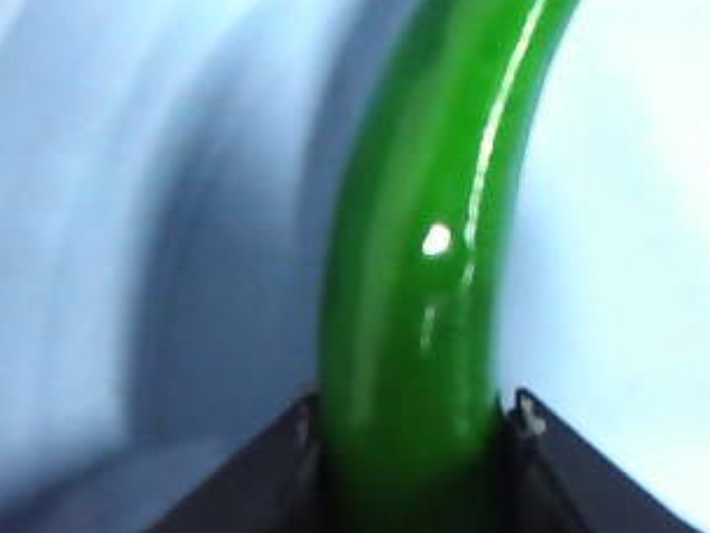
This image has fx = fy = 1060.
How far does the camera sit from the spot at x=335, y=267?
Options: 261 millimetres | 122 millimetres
122 millimetres
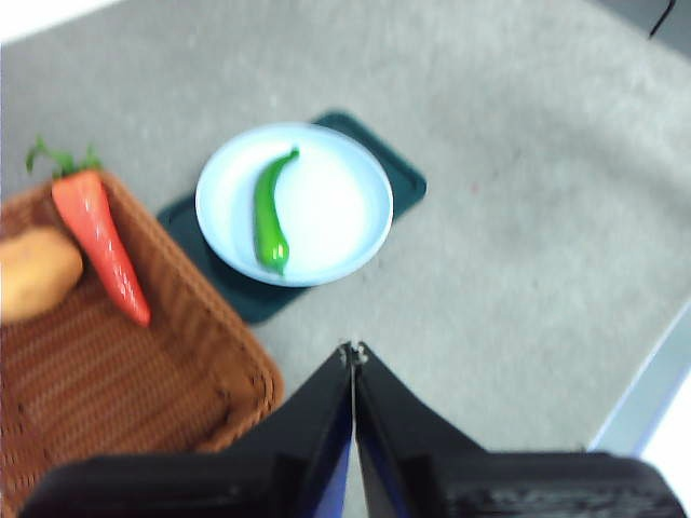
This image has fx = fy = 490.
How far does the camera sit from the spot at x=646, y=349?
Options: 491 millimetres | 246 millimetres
491 millimetres
